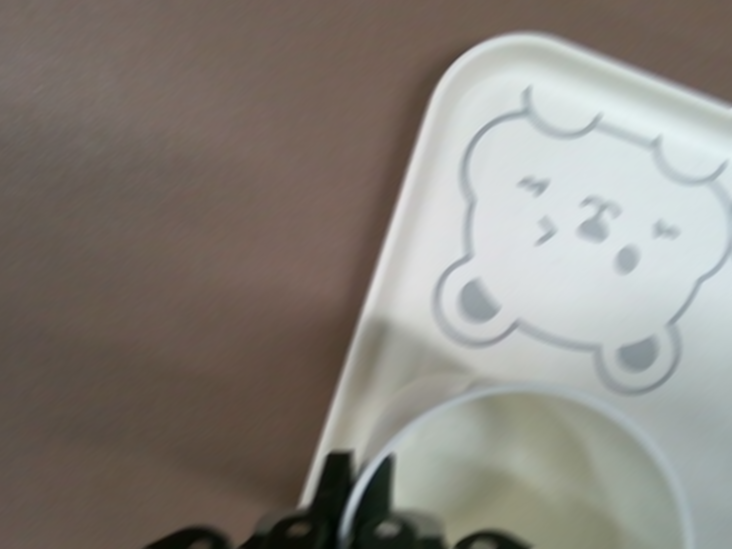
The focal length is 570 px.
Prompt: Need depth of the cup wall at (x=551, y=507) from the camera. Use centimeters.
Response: ~18.0 cm

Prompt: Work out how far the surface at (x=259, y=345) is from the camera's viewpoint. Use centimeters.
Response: ~19.5 cm

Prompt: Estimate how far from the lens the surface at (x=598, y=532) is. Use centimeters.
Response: ~16.2 cm

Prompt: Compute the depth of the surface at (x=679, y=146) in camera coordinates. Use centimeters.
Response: ~19.6 cm

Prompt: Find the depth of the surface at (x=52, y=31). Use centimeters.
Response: ~18.8 cm

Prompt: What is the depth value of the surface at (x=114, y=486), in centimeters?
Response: ~19.6 cm

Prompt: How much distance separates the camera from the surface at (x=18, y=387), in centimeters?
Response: ~19.3 cm

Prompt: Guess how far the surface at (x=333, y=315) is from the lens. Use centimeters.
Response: ~19.6 cm

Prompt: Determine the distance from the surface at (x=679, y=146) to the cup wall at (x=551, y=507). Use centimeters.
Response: ~13.2 cm

